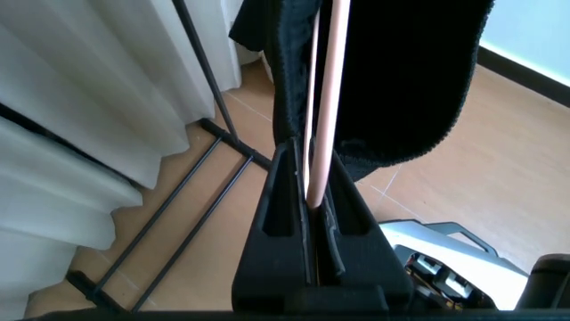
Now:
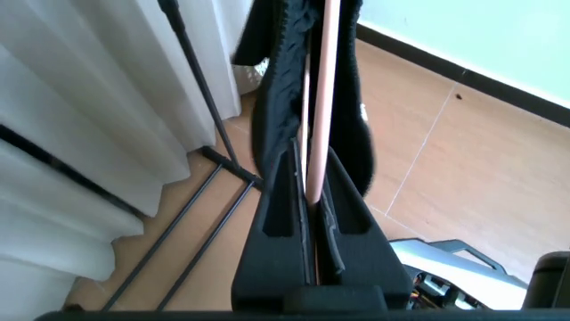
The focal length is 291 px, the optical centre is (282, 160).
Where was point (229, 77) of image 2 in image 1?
[230, 48]
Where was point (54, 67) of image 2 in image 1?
[43, 35]
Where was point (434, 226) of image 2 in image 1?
[430, 206]
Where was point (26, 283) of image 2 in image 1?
[28, 252]
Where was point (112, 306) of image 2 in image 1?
[113, 273]
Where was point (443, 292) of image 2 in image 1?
[434, 271]
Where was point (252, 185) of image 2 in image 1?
[251, 159]
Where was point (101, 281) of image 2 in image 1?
[102, 250]
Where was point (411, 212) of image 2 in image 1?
[408, 192]
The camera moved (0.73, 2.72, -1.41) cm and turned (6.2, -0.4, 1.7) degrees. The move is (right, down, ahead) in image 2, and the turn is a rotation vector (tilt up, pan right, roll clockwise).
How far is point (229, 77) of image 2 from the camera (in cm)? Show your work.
Match in image 1: (230, 48)
Lens distortion: small
Without the rotation = (230, 48) rotated by (-6.2, 0.4, -1.7) degrees = (231, 84)
Parallax in y = 84 - 77 = 7 px, too small to triangulate
Depth ≈ 113.3 cm
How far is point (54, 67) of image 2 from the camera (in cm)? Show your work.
Match in image 1: (43, 35)
Lens distortion: small
Without the rotation = (43, 35) rotated by (-6.2, 0.4, -1.7) degrees = (52, 78)
Parallax in y = 78 - 67 = 11 px
Pixels from centre = 78 - 160 = -82 px
Depth = (focal length · move down - pixels from centre · move ahead) / parallax = (291 · 2.72 - (-82) · (-1.41)) / 11 = (791.52 - 115.62) / 11 = 675.9 / 11 = 61.4 cm
